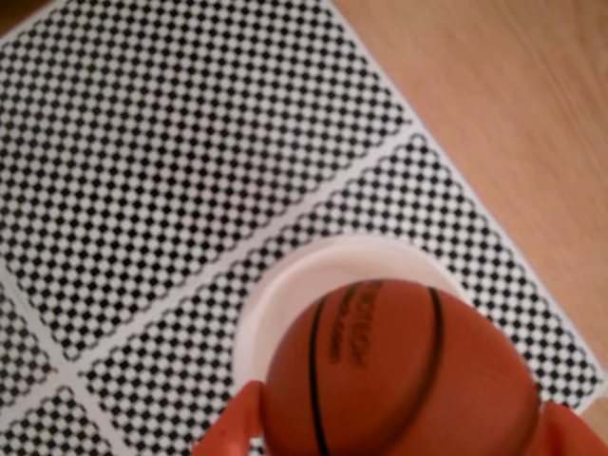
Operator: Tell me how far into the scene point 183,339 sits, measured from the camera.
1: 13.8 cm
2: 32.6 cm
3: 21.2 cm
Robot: 3: 21.2 cm
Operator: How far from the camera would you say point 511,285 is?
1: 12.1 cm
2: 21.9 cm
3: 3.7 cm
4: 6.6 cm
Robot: 2: 21.9 cm
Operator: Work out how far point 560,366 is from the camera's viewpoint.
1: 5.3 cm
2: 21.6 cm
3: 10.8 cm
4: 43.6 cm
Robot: 2: 21.6 cm
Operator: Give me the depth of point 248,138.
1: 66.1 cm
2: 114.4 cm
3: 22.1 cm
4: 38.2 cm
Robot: 3: 22.1 cm
